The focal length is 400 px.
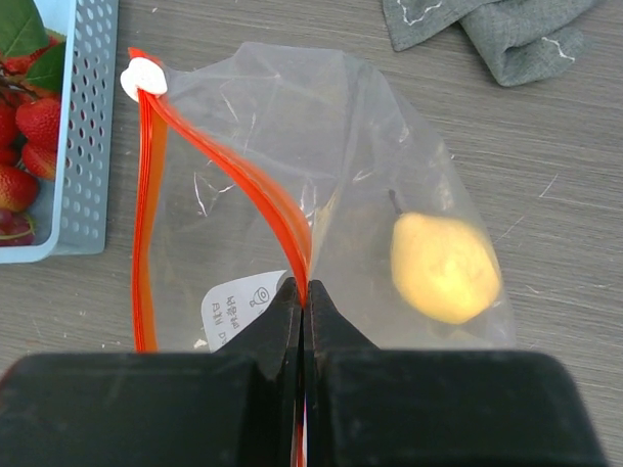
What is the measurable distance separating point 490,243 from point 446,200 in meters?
0.053

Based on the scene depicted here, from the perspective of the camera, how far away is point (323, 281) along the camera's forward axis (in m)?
0.338

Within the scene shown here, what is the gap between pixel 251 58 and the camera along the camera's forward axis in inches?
14.93

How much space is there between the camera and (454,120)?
370 mm

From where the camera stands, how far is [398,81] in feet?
1.236

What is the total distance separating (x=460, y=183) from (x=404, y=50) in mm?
138

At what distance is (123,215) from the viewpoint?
354 millimetres

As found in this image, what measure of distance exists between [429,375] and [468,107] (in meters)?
0.387

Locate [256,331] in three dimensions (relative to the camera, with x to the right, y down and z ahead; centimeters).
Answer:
(-1.3, 2.3, 9.4)

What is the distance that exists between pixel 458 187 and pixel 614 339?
182 mm

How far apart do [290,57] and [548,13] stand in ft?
0.750

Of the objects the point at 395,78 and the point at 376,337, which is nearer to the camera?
the point at 376,337

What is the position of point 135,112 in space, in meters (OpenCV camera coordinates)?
(-0.163, -0.112, 0.371)

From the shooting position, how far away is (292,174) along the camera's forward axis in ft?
1.185

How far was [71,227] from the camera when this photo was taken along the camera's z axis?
28.6 cm

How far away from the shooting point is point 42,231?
1.141 feet

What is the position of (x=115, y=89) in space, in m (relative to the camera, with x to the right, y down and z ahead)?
(-0.184, -0.135, 0.374)

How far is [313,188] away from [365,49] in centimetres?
14.5

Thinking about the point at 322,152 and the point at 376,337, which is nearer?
the point at 376,337

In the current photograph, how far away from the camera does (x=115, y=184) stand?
359mm
